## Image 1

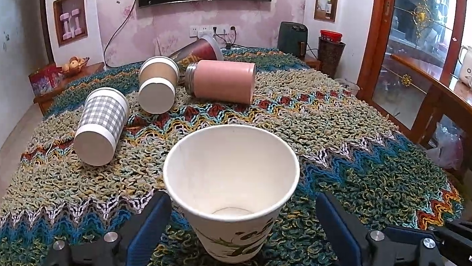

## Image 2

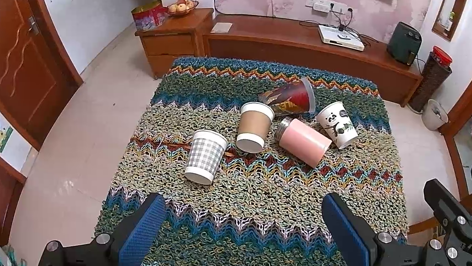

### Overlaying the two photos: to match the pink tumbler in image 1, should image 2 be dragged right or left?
left

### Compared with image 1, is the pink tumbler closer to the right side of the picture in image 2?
yes

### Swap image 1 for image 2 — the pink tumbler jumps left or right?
right

